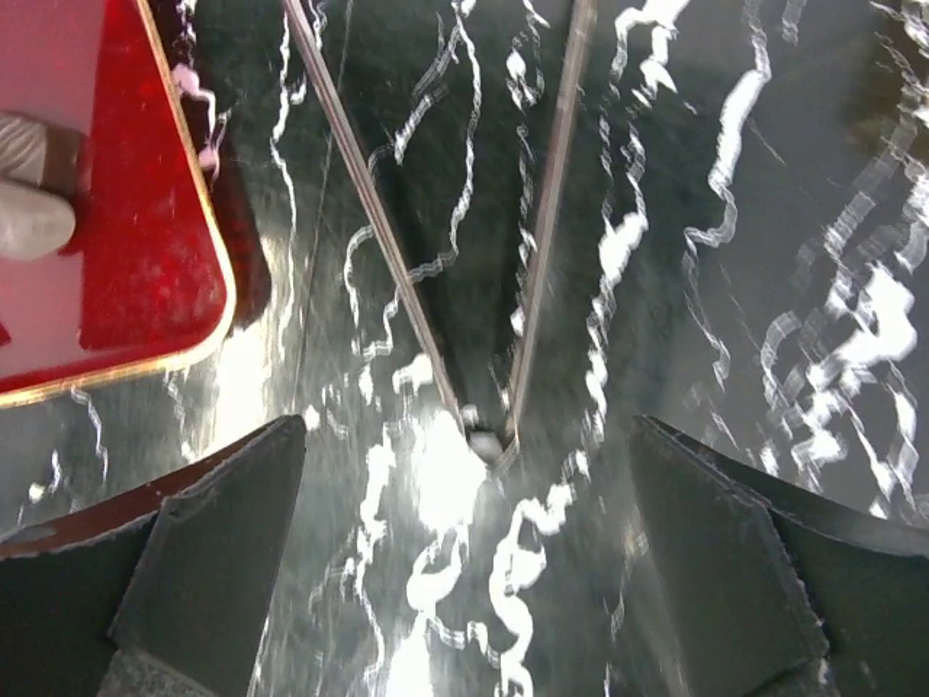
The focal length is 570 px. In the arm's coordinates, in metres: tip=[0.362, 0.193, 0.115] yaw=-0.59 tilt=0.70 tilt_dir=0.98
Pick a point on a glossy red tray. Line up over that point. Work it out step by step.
Glossy red tray: pixel (134, 298)
Where the gripper would land: (466, 357)
Offset right in the image ≈ -0.142 m
Offset up in the image ≈ 0.028 m
Image right, in the arm's axes = (cos(yaw), sin(yaw)) = (cos(-0.59), sin(-0.59)) = (0.831, -0.556)
Image up, in the arm's axes = (-sin(yaw), cos(yaw)) = (0.556, 0.831)
Move = offset right × image right + offset up × image up = -0.142 × (0.831, -0.556) + 0.028 × (0.556, 0.831) = (-0.102, 0.102) m
Goal = tip + move = (0.362, 0.193) + (-0.102, 0.102) = (0.260, 0.295) m
Length of the move = √((-0.102)² + 0.102²) = 0.144 m
Lined up before moving (within 0.02 m)? 0.144 ≥ 0.02, so no
